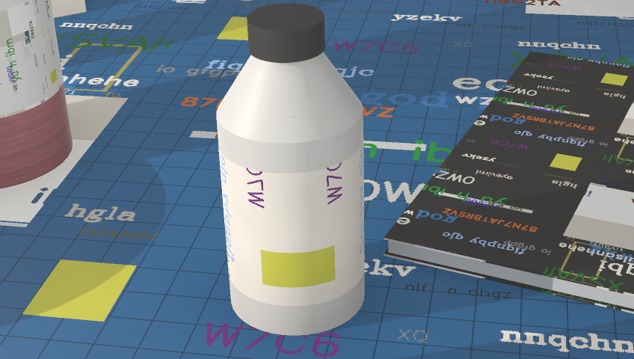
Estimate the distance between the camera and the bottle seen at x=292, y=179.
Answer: 420 mm.
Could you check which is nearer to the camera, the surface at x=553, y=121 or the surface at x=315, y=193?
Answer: The surface at x=315, y=193.
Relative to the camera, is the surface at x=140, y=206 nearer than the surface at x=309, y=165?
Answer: No.
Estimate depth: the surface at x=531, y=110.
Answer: 619 mm.
